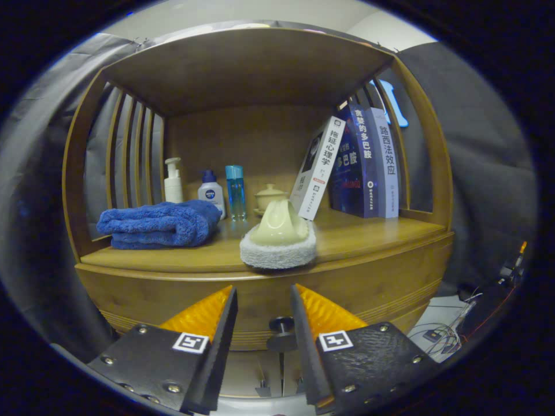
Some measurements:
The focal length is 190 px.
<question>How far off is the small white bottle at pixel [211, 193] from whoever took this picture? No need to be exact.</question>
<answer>17 in</answer>
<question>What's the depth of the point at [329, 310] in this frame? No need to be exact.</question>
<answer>4 in</answer>
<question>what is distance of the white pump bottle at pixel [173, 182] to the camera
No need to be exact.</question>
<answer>16 in</answer>
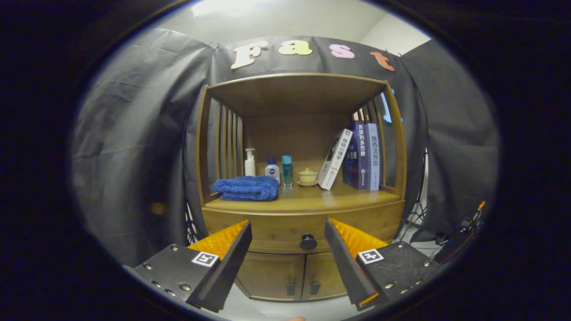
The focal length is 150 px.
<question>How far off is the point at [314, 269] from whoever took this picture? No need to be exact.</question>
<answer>12 in</answer>
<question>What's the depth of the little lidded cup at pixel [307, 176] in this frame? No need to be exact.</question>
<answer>22 in</answer>
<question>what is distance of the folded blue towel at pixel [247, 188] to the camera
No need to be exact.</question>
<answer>15 in</answer>
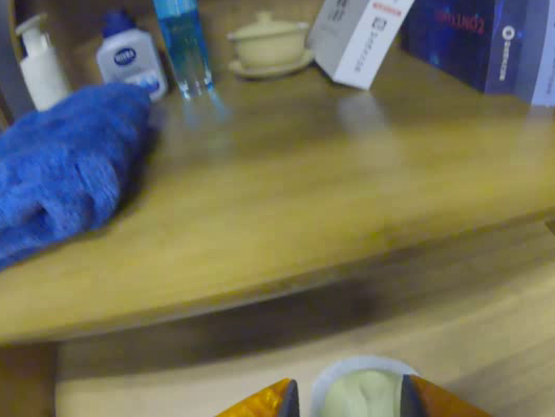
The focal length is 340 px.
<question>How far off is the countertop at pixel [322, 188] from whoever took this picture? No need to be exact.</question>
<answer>7 in</answer>
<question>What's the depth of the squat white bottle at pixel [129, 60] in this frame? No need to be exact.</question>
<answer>12 in</answer>
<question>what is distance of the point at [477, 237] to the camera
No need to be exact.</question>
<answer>5 in</answer>
